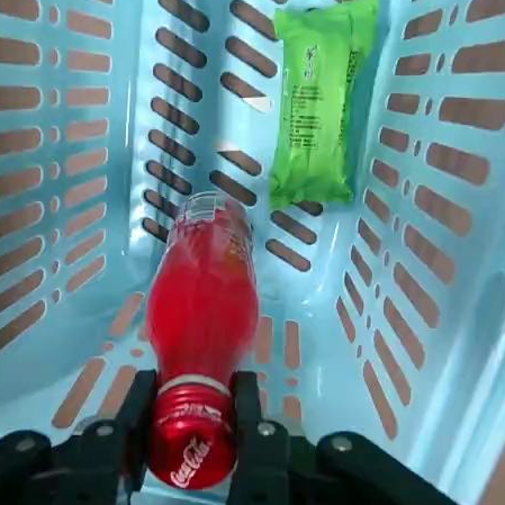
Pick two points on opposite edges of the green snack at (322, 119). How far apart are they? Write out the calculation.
Physical span ≈ 11.7 cm
Edges: (320, 202), (327, 6)
Apparent span = √((327 − 320)² + (202 − 6)²) = 196 px
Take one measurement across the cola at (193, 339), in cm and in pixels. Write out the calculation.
Physical span ≈ 3.7 cm
Edges: (149, 332), (248, 348)
Apparent span = √((248 − 149)² + (348 − 332)²) = 100 px
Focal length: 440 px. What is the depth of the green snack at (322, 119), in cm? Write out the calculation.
Distance from the camera = focal length × physical span ÷ apparent span = 440 × 11.7 ÷ 196 = 26.3 cm
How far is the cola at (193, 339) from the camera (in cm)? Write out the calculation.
Distance from the camera = focal length × physical span ÷ apparent span = 440 × 3.7 ÷ 100 = 16.3 cm
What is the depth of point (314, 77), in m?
0.247
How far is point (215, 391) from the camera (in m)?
0.127
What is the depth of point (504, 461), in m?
0.359
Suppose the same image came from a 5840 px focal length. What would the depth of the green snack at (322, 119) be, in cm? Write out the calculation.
Distance from the camera = focal length × physical span ÷ apparent span = 5840 × 11.7 ÷ 196 = 348.6 cm
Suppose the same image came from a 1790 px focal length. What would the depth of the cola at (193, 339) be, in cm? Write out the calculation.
Distance from the camera = focal length × physical span ÷ apparent span = 1790 × 3.7 ÷ 100 = 66.2 cm
